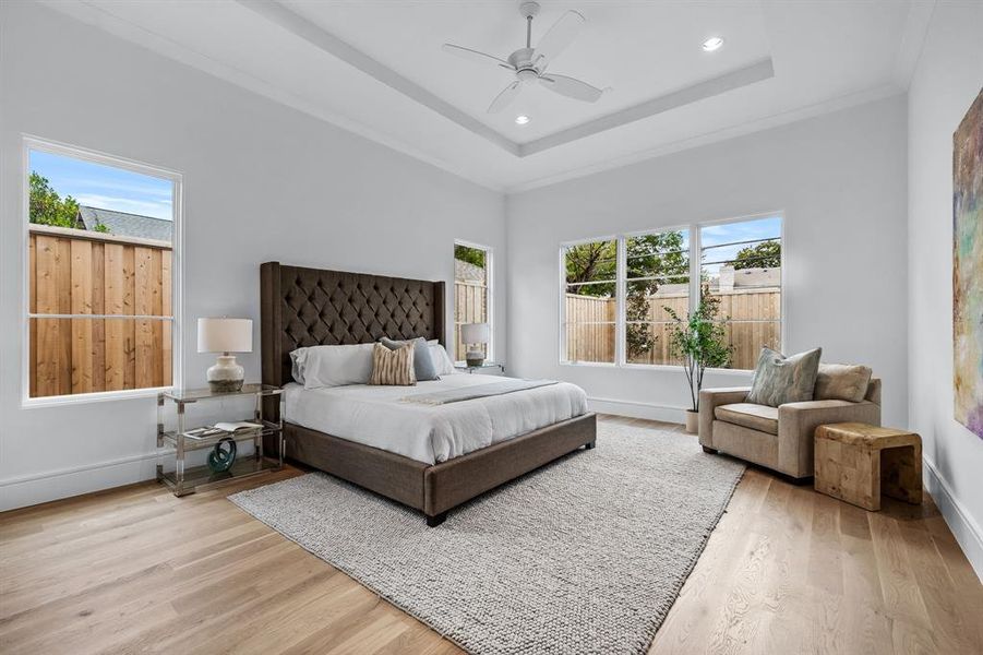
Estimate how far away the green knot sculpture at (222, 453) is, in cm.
340.0
